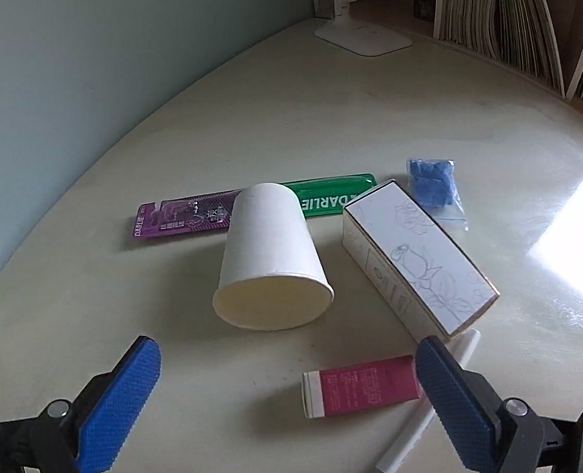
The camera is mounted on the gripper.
What's the z-distance of the blue bag near (435, 182) from the camera? Report lengths in cm.
Approximately 25.1cm
Checking: how far is the white marker near (424, 419) from the spot at pixel (134, 135)? Report lengths in cm.
Approximately 45.2cm
Give me the range from the camera to the purple packet near (183, 219). Report lengths in cm.
Approximately 27.8cm
Is the spot at pixel (488, 301) in excess of 9cm from the lens? Reply YES or NO.
YES
How far apart are the pink eraser near (362, 392) and the purple packet near (183, 219) in real space, point to point? Report lengths in cm.
Approximately 20.7cm
the rose drawing near (417, 255) further than 10cm from cam
Reply YES or NO.
YES
Which is farther away in this picture, the spot at pixel (230, 351) or the white marker near (424, 419)?
The spot at pixel (230, 351)
How far back from the lens is the white paper cup near (271, 258)? Report lengths in cm.
Approximately 18.0cm
